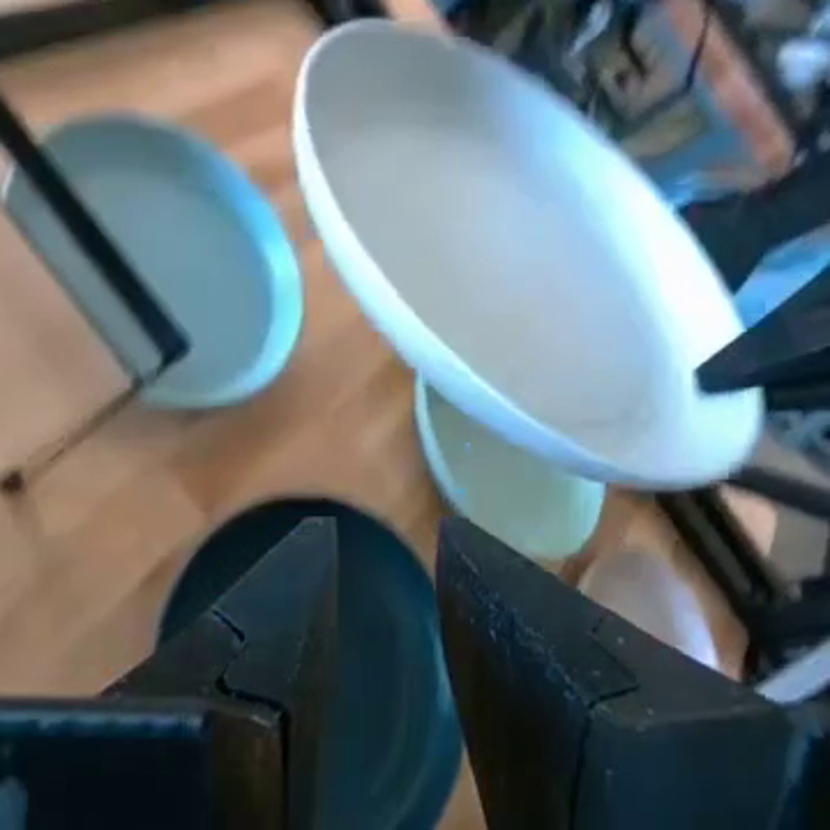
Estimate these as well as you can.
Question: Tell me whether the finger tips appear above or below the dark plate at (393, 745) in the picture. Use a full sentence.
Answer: In the picture, the finger tips are above the dark plate at (393, 745).

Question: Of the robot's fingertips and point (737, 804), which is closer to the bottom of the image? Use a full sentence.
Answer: Point (737, 804) is closer to the bottom edge than the robot's fingertips.

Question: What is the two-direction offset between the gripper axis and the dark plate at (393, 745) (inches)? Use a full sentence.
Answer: To line the gripper up with the dark plate at (393, 745) in its own frame, it should move 1.0in to the right and 10.3in down.

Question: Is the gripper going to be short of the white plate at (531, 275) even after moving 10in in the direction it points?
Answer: no

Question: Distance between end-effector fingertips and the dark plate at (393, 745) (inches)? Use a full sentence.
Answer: The straight-line distance between the gripper tips and the dark plate at (393, 745) is 13.9in.

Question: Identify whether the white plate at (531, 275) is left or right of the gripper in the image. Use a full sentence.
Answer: In this image, the white plate at (531, 275) sits on the gripper's right.

